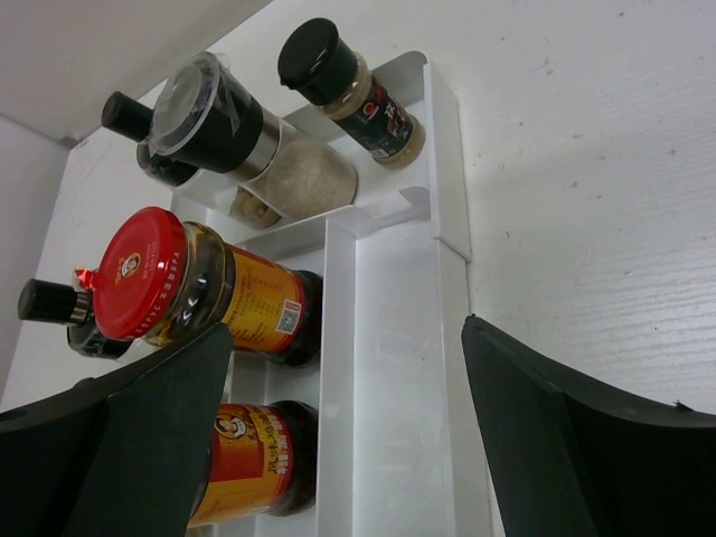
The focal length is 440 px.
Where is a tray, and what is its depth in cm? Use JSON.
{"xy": [401, 455], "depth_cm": 24.7}
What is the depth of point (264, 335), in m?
0.244
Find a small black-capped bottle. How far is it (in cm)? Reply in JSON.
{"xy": [46, 301], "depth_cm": 25.1}
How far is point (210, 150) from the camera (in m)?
0.247
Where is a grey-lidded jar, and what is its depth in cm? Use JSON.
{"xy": [209, 123], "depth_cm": 23.4}
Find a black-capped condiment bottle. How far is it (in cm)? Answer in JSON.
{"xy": [319, 66], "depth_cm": 22.7}
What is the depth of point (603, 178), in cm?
23.0
